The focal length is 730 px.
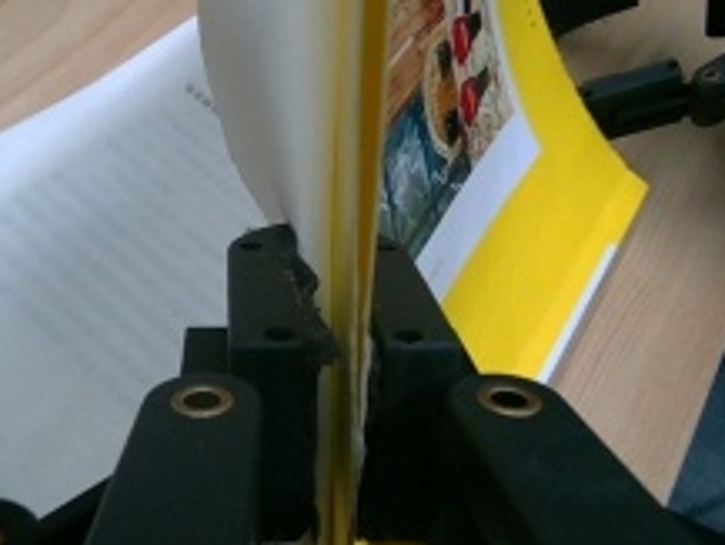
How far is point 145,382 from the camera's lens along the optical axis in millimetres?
173

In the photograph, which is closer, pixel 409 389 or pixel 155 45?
pixel 409 389

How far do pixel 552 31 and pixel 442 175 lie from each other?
142 millimetres

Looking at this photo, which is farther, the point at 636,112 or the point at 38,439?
the point at 636,112

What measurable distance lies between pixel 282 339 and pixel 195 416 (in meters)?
0.018

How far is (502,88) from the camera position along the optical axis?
0.223m

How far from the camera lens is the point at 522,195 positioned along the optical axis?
232 millimetres

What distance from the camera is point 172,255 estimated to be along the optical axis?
195mm

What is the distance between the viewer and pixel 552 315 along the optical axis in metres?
0.229

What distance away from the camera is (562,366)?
23.0cm

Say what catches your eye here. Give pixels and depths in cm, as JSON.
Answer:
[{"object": "white text page", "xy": [55, 292], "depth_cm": 17.5}]

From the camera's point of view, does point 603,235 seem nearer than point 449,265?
No

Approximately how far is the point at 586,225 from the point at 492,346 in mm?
63

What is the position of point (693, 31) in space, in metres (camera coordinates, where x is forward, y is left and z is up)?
(0.369, -0.153, 0.112)

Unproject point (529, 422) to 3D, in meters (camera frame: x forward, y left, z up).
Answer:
(0.073, -0.016, -0.015)

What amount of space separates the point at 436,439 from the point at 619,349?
0.175 m

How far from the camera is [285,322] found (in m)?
0.088

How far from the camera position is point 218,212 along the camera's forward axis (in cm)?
20.8
